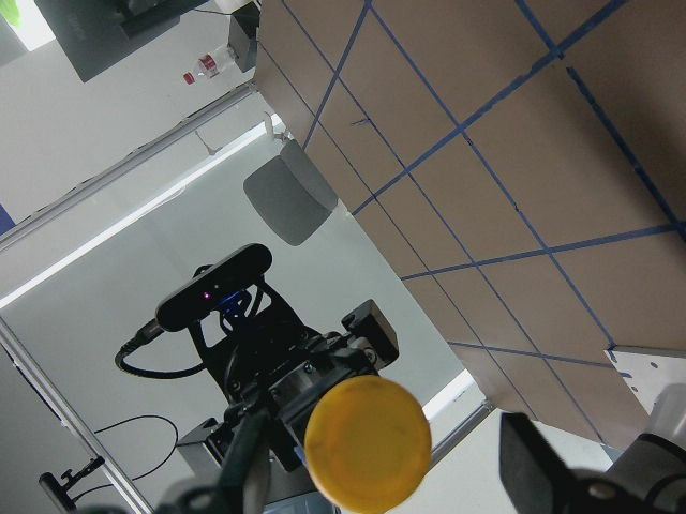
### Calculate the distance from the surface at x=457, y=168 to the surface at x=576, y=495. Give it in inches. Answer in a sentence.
Between the surface at x=457, y=168 and the surface at x=576, y=495, the distance is 31.2 inches.

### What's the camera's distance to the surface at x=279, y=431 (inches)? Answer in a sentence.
From the lens, the surface at x=279, y=431 is about 9.1 inches away.

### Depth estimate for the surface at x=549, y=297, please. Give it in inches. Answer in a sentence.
From where the picture was taken, the surface at x=549, y=297 is about 34.6 inches away.

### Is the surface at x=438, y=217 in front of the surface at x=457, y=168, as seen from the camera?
no

